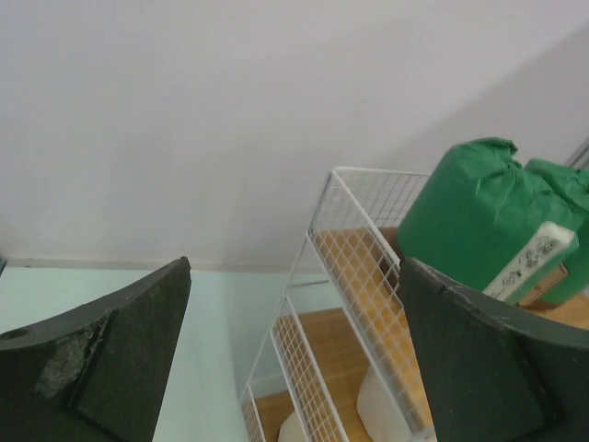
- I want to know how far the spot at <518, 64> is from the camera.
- The depth is 0.630 m.
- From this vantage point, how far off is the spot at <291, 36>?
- Roughly 0.517 m from the viewpoint.
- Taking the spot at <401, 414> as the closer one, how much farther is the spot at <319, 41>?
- Looks like 0.289 m.
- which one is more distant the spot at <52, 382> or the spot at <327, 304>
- The spot at <327, 304>, by depth.
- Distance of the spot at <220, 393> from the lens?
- It's roughly 0.608 m from the lens.
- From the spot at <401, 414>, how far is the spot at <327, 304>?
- I'd say 0.588 m.
